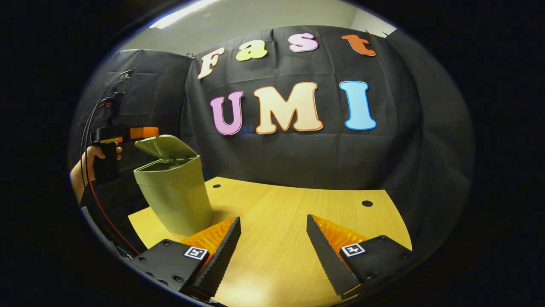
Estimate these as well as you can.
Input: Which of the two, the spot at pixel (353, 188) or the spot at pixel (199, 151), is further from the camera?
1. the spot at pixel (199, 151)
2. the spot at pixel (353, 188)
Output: 1
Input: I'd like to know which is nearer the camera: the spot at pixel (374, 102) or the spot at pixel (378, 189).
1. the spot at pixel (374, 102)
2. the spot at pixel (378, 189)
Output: 1
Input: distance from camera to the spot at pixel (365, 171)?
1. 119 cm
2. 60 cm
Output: 2
